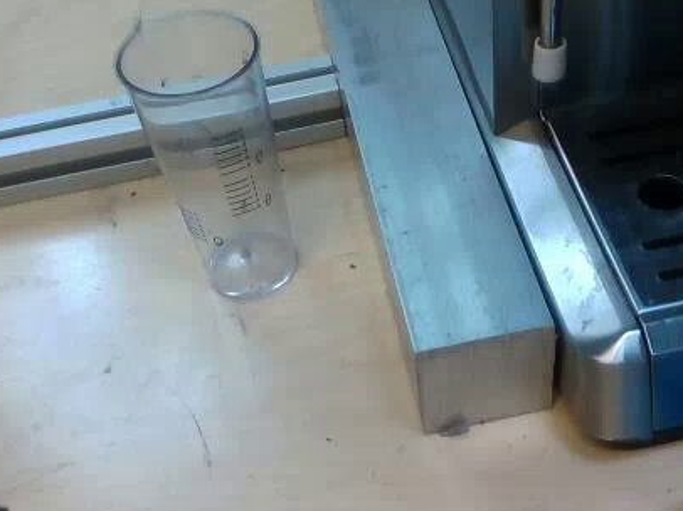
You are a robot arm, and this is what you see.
How far into the scene is the light wooden worktop at [179, 491], counting from the camera?
=> around 38.4 cm
Which is at less depth: the square metal bar at [431, 205] or the metal rail at [10, 155]?
=> the square metal bar
What distance separates the spot at [576, 126] from the camera?
=> around 41.2 cm
Farther one, the spot at [93, 286] or the spot at [518, 447]?
=> the spot at [93, 286]
